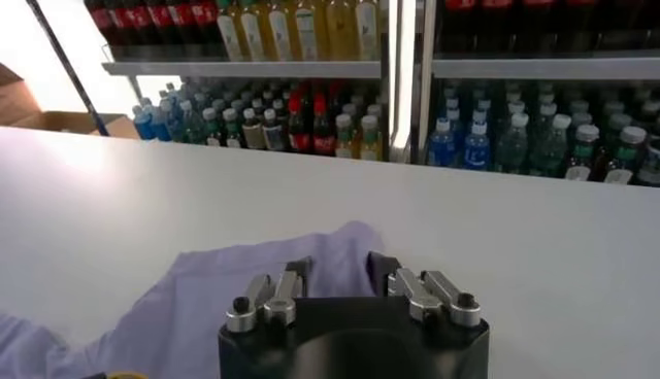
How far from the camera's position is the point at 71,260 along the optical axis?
10.67 inches

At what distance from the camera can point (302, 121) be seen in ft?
3.080

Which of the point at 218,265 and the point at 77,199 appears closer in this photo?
the point at 218,265

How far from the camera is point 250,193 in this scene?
31.3cm

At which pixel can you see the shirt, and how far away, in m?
[206, 298], 0.228 m

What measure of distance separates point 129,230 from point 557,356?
1.043ft

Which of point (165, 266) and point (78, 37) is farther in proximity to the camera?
point (78, 37)

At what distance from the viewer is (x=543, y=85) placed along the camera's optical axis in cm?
84.8

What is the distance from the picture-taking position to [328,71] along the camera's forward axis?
2.670 ft

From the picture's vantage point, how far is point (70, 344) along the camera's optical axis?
0.211 metres

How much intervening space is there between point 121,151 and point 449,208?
0.377 metres

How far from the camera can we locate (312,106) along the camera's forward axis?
0.954 metres

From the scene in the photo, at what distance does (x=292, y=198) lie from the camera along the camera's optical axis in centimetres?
30.1

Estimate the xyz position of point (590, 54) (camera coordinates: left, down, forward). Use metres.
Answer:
(-0.491, -0.267, 0.648)

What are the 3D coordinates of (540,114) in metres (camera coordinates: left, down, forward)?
(-0.472, -0.180, 0.773)

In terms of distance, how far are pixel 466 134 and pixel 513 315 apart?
71.8cm

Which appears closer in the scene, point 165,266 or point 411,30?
point 165,266

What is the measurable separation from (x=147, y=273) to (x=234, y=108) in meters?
0.874
